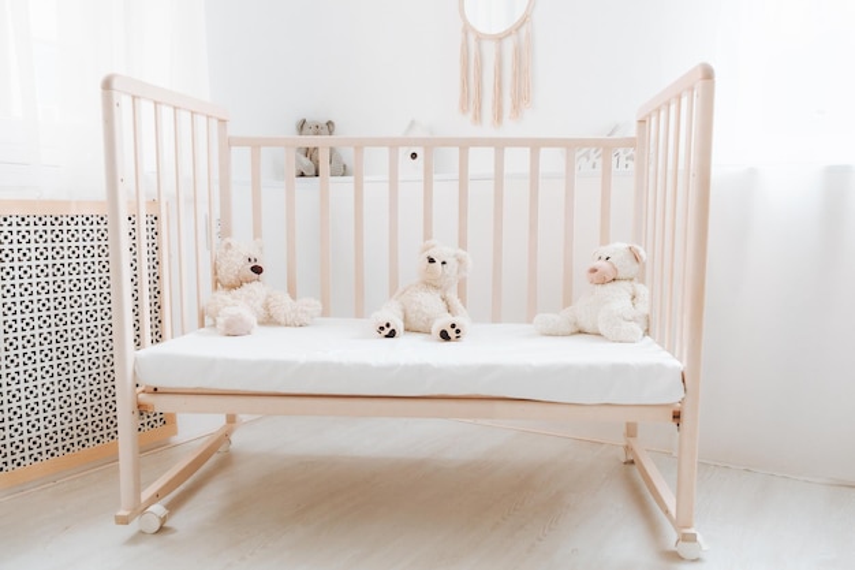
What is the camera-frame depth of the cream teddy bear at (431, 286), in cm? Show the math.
Opposite edges: (434, 240), (434, 338)
Actual span parallel to the image plane ~ 24.5 cm
Span in pixels = 338 - 240 = 98 px
Focal length ~ 710 px
Distance from the camera = focal length * actual span / span in pixels = 710 * 24.5 / 98 = 177.5 cm
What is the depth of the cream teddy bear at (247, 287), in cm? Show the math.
Opposite edges: (204, 305), (321, 305)
Actual span parallel to the image plane ~ 30.4 cm
Span in pixels = 321 - 204 = 117 px
Distance from the camera = focal length * actual span / span in pixels = 710 * 30.4 / 117 = 184.5 cm
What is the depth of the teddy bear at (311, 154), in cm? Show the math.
Opposite edges: (305, 118), (305, 177)
Actual span parallel to the image plane ~ 21.7 cm
Span in pixels = 177 - 118 = 59 px
Distance from the camera = focal length * actual span / span in pixels = 710 * 21.7 / 59 = 261.1 cm
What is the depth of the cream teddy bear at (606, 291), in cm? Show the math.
Opposite edges: (533, 319), (649, 319)
Actual span parallel to the image plane ~ 27.2 cm
Span in pixels = 649 - 533 = 116 px
Distance from the camera = focal length * actual span / span in pixels = 710 * 27.2 / 116 = 166.5 cm
